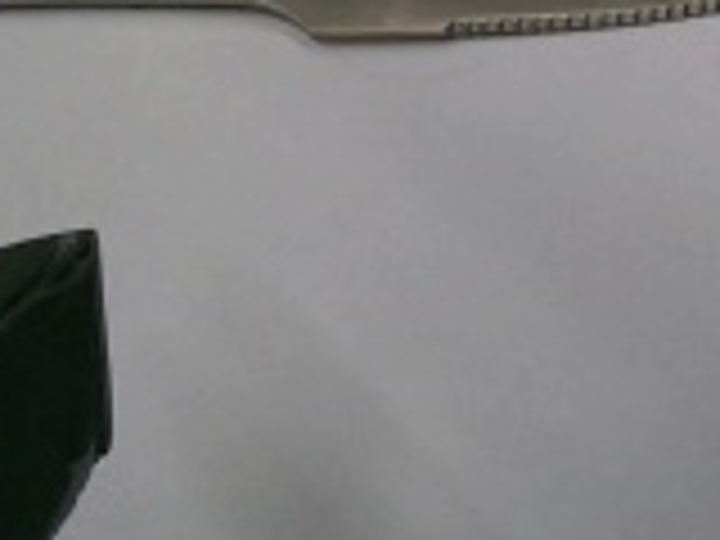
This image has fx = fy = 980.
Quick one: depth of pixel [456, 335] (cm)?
Pixel [456, 335] is at a depth of 14.1 cm.
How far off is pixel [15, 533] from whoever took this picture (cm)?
The z-distance from the camera to pixel [15, 533] is 7.4 cm.
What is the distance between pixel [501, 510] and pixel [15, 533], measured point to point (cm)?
Pixel [15, 533] lies at a distance from pixel [501, 510] of about 6.8 cm.
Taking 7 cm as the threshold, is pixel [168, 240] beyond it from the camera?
yes
